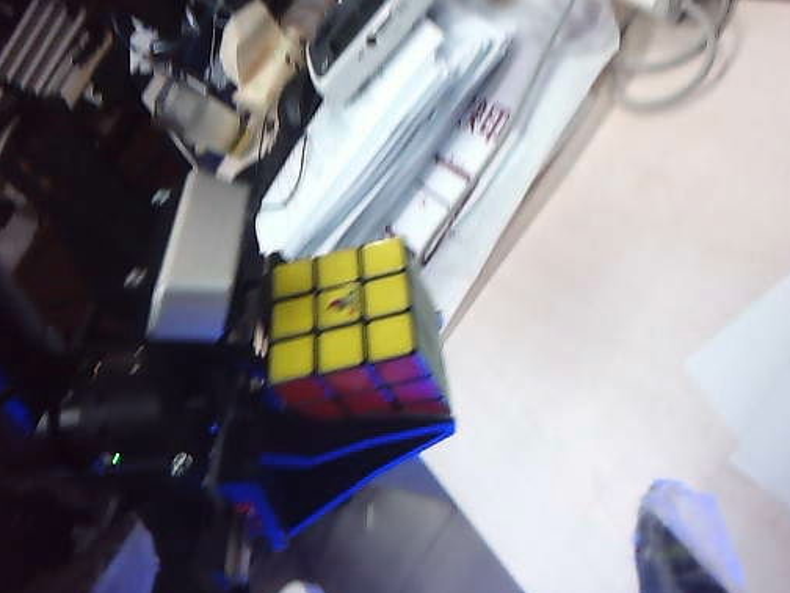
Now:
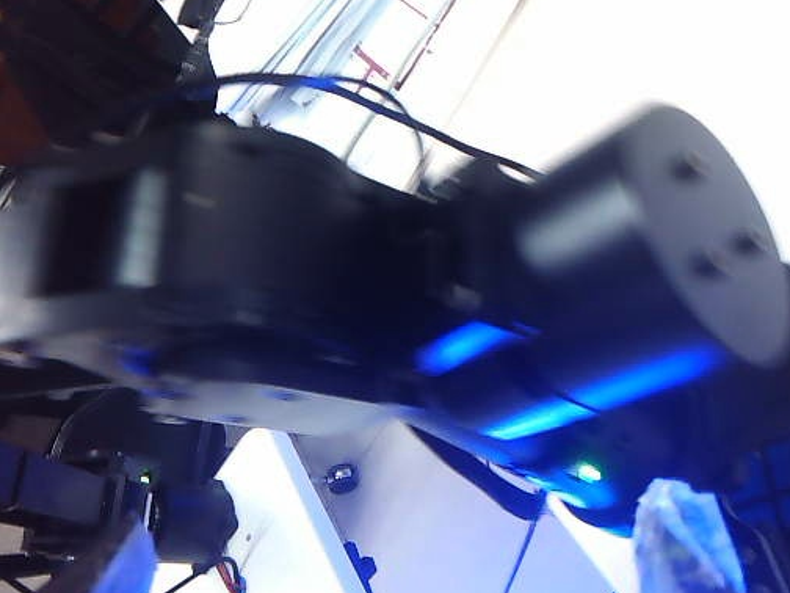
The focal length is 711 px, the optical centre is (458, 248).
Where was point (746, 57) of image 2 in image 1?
[720, 245]
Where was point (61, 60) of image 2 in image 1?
[110, 229]
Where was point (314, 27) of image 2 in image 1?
[350, 213]
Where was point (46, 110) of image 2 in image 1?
[91, 274]
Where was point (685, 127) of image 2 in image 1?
moved
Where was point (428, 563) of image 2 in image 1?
out of view
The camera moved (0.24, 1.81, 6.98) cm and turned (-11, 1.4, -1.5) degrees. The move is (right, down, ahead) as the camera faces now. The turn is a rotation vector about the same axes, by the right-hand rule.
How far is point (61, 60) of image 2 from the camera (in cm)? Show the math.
Match in image 1: (110, 229)
Lens distortion: small
With the camera's turn undone = (110, 229) rotated by (11, -1.4, 1.5) degrees = (81, 79)
Parallax in x = 81 - 61 = 20 px
Pixels from centre = 81 - 458 = -377 px
Depth = (focal length · move right - pixels from centre · move ahead) / parallax = (711 · 0.24 - (-377) · 6.98) / 20 = (170.64 - (-2631.46)) / 20 = 2802.1 / 20 = 140.1 cm
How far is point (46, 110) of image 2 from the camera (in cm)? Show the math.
Match in image 1: (91, 274)
Lens distortion: small
With the camera's turn undone = (91, 274) rotated by (11, -1.4, 1.5) degrees = (65, 126)
Parallax in x = 65 - 46 = 19 px
Pixels from centre = 65 - 458 = -393 px
Depth = (focal length · move right - pixels from centre · move ahead) / parallax = (711 · 0.24 - (-393) · 6.98) / 19 = (170.64 - (-2743.14)) / 19 = 2913.78 / 19 = 153.4 cm
